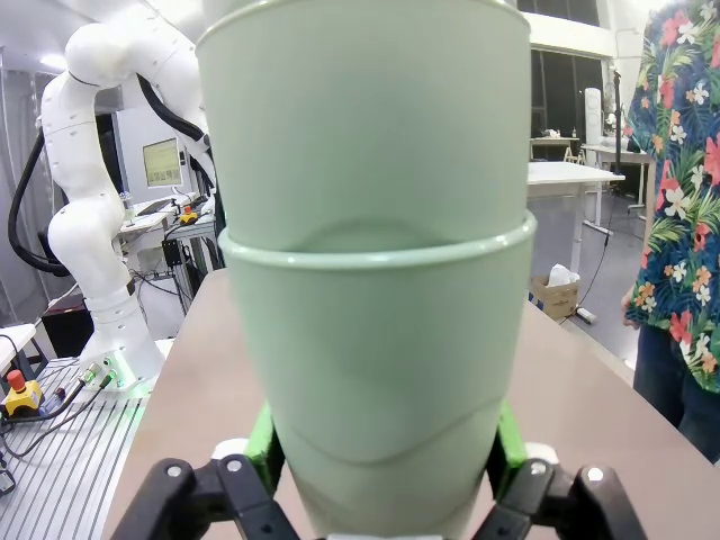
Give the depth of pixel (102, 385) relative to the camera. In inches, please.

About 27.3 in from the camera.

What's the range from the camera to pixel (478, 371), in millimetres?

79 mm.

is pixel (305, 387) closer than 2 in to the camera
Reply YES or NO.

NO

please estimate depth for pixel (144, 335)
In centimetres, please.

Roughly 77.5 cm.

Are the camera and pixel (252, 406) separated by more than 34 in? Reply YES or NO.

NO

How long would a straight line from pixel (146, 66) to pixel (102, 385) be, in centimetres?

It's about 62.8 cm.

